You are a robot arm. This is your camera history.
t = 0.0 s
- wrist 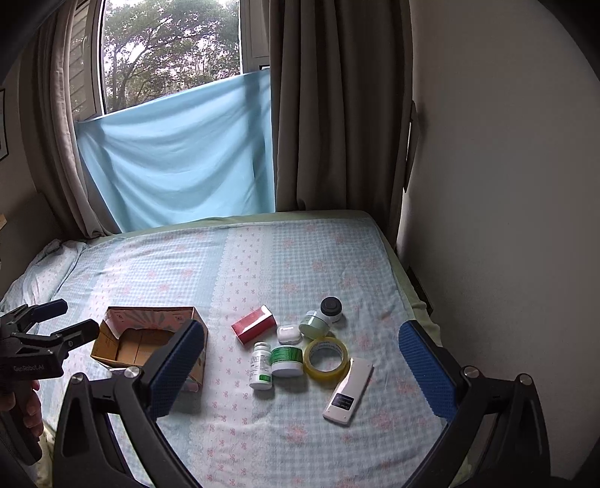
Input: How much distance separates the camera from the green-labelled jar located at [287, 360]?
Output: 45.7 cm
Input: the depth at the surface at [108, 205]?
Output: 102.0 cm
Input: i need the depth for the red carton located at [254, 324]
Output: 55.4 cm
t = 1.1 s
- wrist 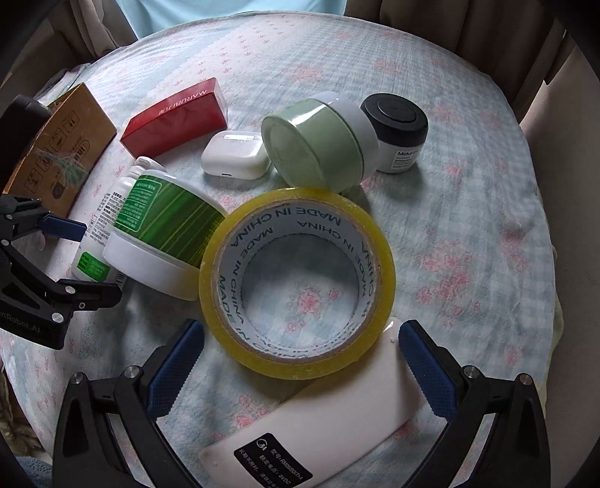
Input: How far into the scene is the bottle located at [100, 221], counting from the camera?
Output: 11.7 cm
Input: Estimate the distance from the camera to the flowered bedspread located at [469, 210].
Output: 15.7 cm
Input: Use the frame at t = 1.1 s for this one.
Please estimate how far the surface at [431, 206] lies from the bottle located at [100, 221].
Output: 24.5 cm
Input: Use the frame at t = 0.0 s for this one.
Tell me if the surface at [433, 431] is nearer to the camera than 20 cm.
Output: no
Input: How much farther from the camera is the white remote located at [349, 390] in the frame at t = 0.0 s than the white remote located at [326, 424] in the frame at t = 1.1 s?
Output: 32.5 cm
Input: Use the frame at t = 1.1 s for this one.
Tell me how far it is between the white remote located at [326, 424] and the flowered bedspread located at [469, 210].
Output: 19.4 cm
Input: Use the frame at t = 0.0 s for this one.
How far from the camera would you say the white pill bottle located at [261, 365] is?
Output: 46.0 cm
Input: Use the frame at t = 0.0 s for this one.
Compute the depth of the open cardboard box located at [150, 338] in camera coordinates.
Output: 53.0 cm
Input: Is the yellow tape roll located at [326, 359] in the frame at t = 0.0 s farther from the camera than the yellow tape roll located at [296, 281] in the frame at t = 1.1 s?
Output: yes
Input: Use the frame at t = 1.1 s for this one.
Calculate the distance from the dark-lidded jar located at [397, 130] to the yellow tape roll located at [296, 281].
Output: 11.7 cm
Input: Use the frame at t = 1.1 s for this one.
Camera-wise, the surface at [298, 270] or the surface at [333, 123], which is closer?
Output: the surface at [333, 123]
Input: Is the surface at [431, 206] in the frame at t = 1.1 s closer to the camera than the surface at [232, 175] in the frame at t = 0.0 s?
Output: yes
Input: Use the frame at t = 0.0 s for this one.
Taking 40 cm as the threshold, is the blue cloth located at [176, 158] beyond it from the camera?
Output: yes
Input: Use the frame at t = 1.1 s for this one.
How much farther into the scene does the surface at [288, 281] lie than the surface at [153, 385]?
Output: 8.2 cm
